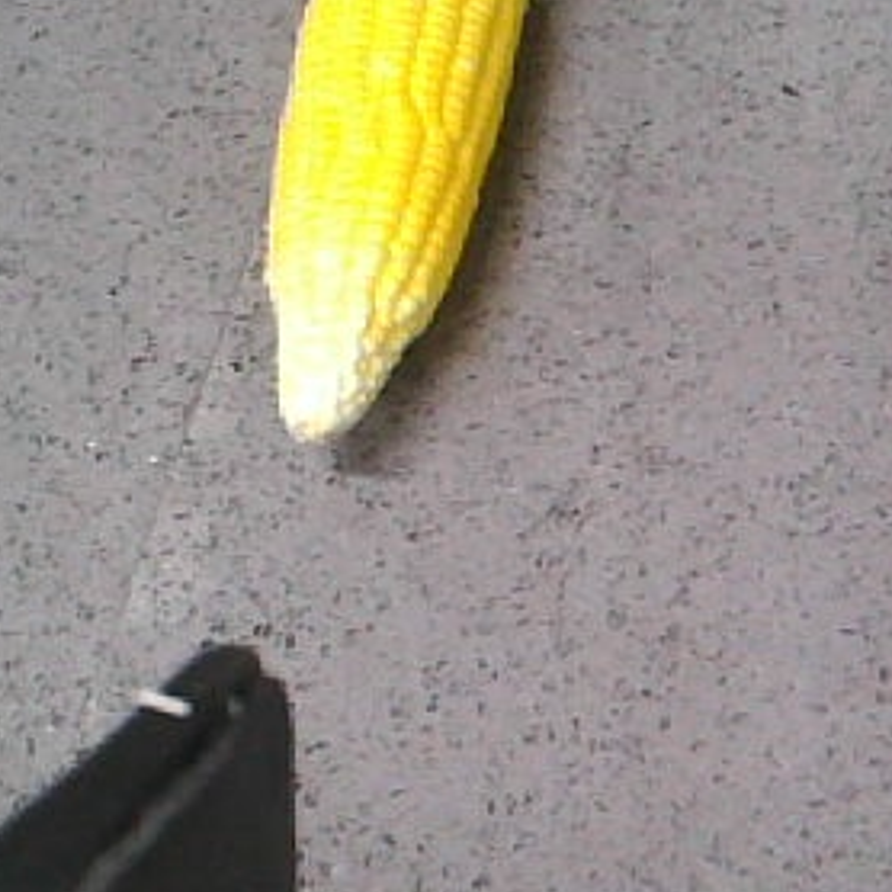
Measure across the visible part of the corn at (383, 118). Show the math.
Physical size ≈ 4.6 cm
Opposite edges: (290, 99), (494, 142)
Size in pixels = √((494 - 290)² + (142 - 99)²) = 208 px
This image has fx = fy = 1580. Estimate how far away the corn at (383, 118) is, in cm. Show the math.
Distance from the camera = focal length · physical size / size in pixels = 1580 · 4.6 / 208 = 34.9 cm
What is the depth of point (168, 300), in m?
0.361
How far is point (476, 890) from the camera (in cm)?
27.8
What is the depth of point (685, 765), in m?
0.291
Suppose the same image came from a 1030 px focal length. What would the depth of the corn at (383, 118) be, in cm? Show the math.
Distance from the camera = focal length · physical size / size in pixels = 1030 · 4.6 / 208 = 22.8 cm
